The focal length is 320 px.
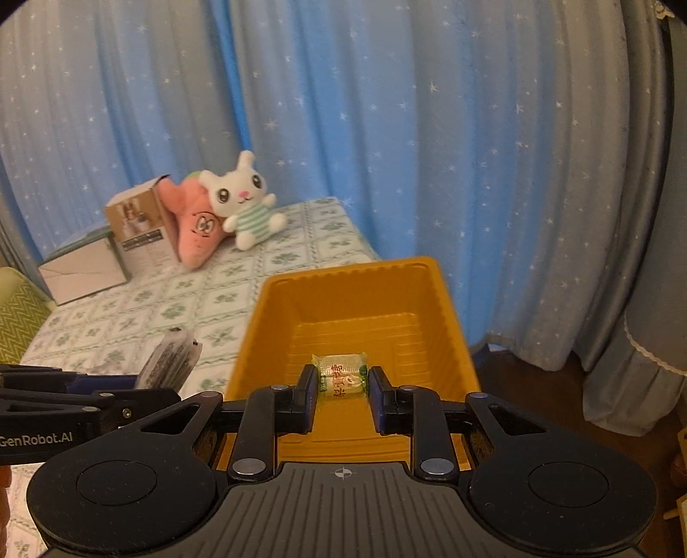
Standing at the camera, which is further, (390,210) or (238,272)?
(390,210)

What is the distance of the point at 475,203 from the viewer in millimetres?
813

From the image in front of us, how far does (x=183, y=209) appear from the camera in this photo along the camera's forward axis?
0.602 metres

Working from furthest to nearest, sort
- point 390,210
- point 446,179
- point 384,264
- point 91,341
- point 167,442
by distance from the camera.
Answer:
point 390,210
point 446,179
point 91,341
point 384,264
point 167,442

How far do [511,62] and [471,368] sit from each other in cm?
79.0

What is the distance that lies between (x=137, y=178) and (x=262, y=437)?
3.588ft

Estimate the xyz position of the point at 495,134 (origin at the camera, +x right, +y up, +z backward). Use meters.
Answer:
(0.402, 0.424, -0.697)

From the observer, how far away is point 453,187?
2.523 feet

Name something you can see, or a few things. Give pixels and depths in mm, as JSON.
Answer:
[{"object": "small yellow-green wrapped candy", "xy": [341, 378], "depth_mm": 139}, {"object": "orange tray", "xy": [279, 301], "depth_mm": 400}]

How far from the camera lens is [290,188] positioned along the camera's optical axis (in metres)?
0.785

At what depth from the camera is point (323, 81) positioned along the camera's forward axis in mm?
654

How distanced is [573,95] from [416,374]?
86.2 cm

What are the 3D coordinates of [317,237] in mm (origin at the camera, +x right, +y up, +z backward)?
(-46, 114, -608)

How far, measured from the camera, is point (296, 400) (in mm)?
97

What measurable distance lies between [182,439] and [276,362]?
0.954ft

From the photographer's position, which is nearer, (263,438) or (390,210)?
(263,438)

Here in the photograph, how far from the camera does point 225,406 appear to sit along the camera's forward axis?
89 mm

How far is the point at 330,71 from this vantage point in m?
0.645
